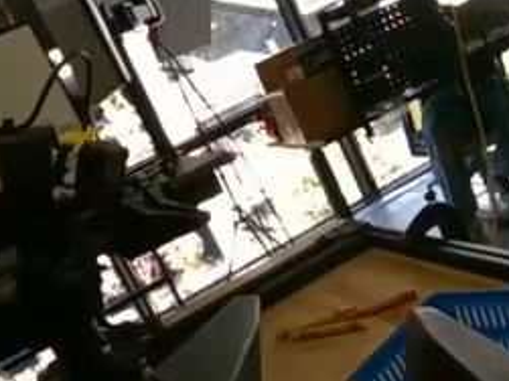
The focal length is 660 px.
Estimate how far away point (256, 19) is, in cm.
365.0
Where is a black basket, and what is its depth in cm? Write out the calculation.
Position in the image: (390, 35)
Opposite edges: (341, 71), (446, 23)
Size in the image = √((446 - 341)² + (71 - 23)²) = 115 px
Physical size ≈ 46.1 cm
Distance = focal length × physical size / size in the image = 660 × 46.1 / 115 = 264.6 cm
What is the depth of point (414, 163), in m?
3.897
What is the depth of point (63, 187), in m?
0.663
